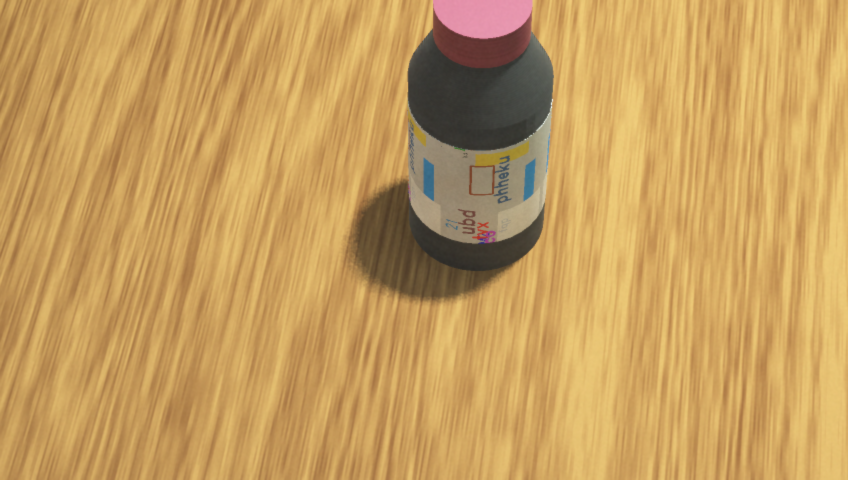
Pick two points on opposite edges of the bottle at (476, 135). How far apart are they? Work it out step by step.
Real size ≈ 4.5 cm
Edges: (408, 135), (549, 135)
Size in the image = 549 − 408 = 141 px
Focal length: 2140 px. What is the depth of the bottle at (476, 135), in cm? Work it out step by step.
Distance from the camera = focal length × real size ÷ size in the image = 2140 × 4.5 ÷ 141 = 68.3 cm
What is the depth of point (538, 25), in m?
0.78
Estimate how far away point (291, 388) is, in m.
0.68
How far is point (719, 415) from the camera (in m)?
0.68
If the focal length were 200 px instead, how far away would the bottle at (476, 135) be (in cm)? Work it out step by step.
Distance from the camera = focal length × real size ÷ size in the image = 200 × 4.5 ÷ 141 = 6.4 cm
